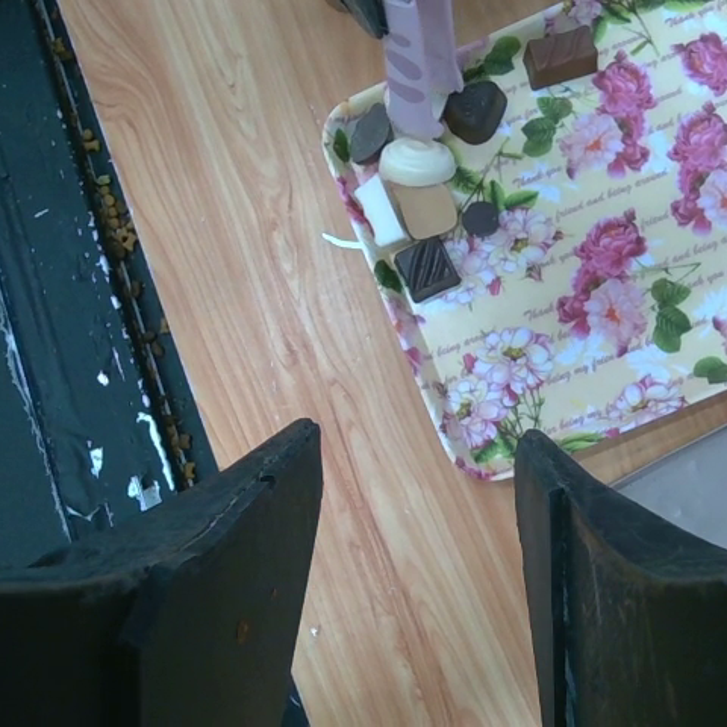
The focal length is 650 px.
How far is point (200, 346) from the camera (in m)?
0.352
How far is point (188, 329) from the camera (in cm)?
35.4
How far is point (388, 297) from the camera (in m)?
0.328
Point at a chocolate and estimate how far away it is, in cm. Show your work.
Pixel: (562, 56)
Opposite edges: (525, 67), (594, 48)
Size in pixels = √((594 - 525)² + (67 - 48)²) = 72 px
True size ≈ 3.6 cm
Distance from the camera = focal length · true size / size in pixels = 650 · 3.6 / 72 = 32.5 cm
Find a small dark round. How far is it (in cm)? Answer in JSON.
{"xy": [482, 212], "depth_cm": 33.1}
